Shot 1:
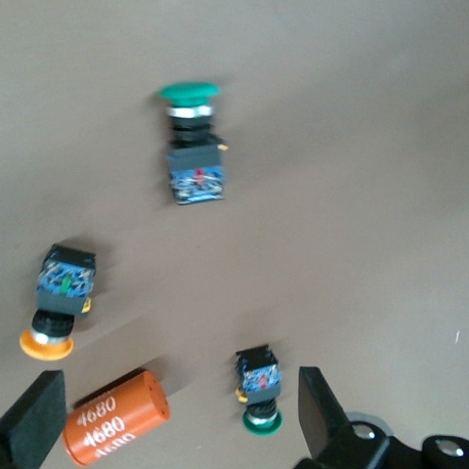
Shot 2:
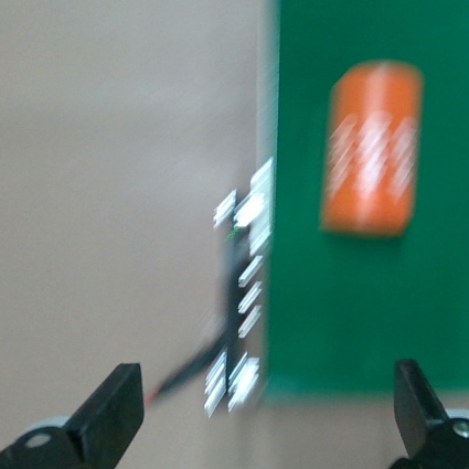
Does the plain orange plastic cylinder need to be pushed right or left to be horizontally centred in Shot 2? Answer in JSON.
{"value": "left"}
